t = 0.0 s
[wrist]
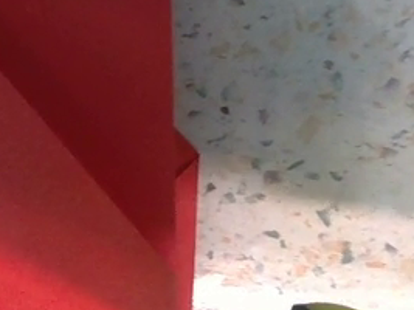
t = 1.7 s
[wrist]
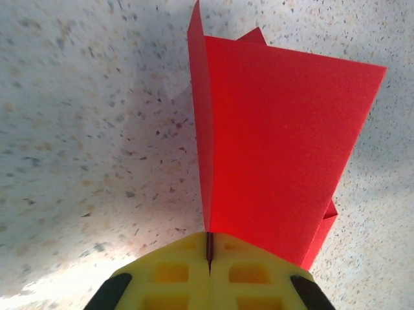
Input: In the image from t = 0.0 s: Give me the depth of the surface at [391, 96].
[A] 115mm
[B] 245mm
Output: [A]
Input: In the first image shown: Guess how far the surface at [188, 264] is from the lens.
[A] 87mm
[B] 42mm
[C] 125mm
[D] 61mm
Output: [C]
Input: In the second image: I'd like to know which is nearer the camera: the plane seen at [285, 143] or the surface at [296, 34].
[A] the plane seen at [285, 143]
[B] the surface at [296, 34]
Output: [A]
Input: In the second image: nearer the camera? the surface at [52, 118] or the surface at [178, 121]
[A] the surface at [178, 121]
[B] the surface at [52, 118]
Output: [B]
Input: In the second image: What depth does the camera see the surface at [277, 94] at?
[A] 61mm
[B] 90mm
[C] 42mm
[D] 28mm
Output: [B]
